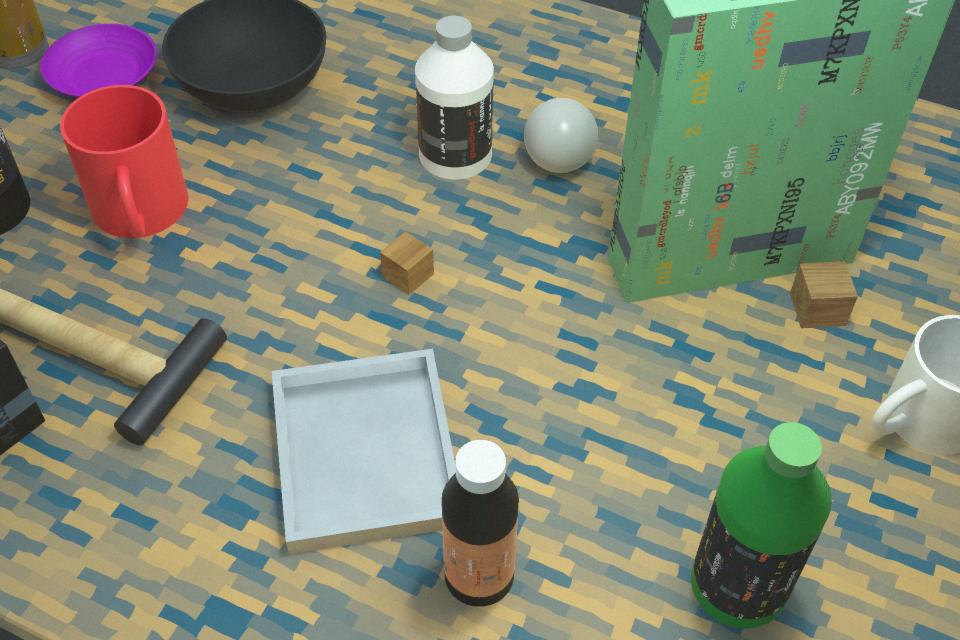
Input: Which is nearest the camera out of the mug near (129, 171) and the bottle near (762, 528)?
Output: bottle
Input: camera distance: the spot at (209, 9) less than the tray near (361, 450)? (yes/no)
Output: No
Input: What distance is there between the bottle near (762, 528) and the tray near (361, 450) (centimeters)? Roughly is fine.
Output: 31
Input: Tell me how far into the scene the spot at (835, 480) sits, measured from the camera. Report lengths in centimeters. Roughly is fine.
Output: 86
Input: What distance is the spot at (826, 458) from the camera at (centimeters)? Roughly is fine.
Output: 87
